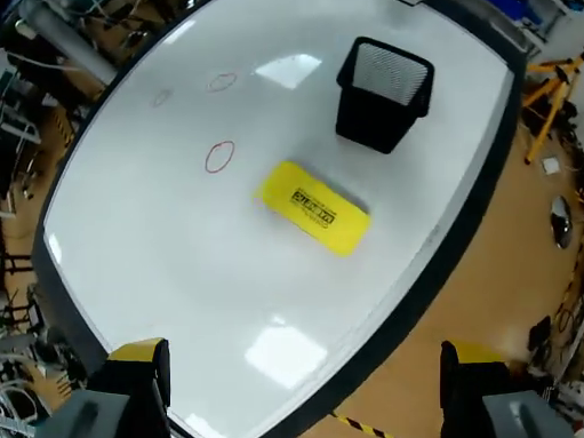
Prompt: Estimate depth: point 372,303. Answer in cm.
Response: 23.7 cm

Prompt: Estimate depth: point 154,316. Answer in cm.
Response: 26.3 cm

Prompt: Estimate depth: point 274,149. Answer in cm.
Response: 27.1 cm

